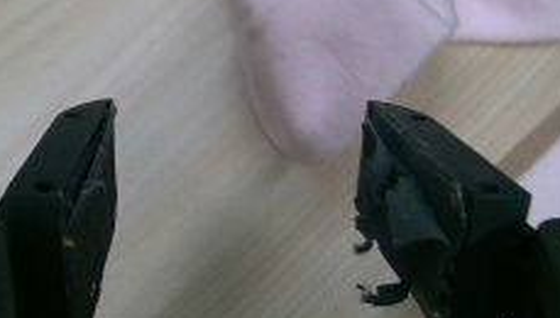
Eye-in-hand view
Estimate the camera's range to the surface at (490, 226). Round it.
0.08 m
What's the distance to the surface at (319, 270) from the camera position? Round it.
0.14 m
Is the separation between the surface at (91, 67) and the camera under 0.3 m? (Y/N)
Y
